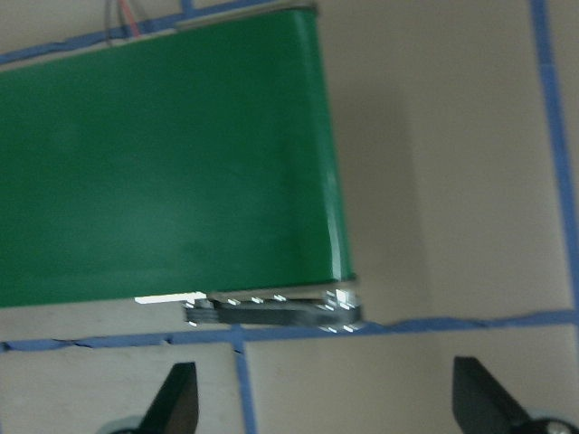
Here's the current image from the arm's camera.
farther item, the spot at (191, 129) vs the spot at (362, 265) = spot at (362, 265)
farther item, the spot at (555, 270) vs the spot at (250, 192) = spot at (555, 270)
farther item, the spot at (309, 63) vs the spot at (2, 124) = spot at (2, 124)
